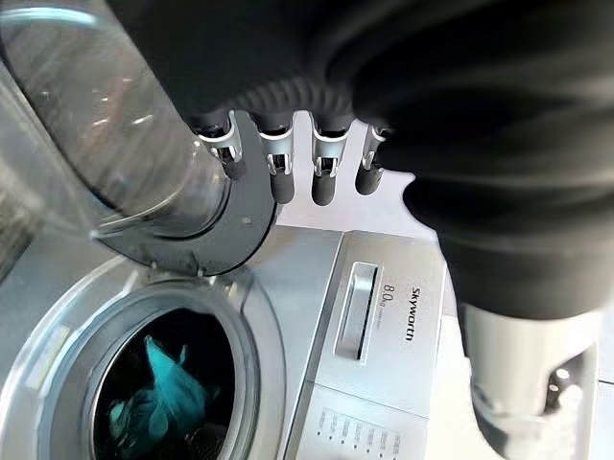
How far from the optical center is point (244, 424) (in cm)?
32.8

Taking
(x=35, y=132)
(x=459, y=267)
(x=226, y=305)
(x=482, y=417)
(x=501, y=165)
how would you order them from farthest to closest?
(x=226, y=305)
(x=35, y=132)
(x=482, y=417)
(x=459, y=267)
(x=501, y=165)

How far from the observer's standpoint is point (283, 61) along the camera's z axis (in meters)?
0.068

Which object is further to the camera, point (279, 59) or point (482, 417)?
point (482, 417)

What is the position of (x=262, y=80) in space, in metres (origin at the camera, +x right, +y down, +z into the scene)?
(-0.013, -0.041, 0.074)

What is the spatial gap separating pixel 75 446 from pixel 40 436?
44 millimetres

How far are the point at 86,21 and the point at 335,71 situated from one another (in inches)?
8.08

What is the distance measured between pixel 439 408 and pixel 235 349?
233 mm

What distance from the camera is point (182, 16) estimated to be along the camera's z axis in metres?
0.061

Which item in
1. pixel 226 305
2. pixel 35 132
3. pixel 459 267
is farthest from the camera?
pixel 226 305

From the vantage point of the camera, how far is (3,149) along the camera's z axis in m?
0.304

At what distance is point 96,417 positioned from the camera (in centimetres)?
42.5

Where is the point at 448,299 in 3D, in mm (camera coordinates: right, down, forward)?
(151, 59, 337)

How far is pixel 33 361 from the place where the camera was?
1.389ft

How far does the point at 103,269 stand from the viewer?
47.1 cm

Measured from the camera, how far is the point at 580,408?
0.310ft

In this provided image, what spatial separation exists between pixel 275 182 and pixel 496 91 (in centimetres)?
13.2

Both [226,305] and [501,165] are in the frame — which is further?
[226,305]

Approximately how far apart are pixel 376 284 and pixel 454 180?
0.306 metres

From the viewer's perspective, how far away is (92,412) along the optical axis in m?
0.427

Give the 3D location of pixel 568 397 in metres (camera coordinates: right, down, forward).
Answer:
(0.074, 0.044, 0.088)

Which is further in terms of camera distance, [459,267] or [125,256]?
[125,256]

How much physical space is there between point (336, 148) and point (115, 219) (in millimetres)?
337
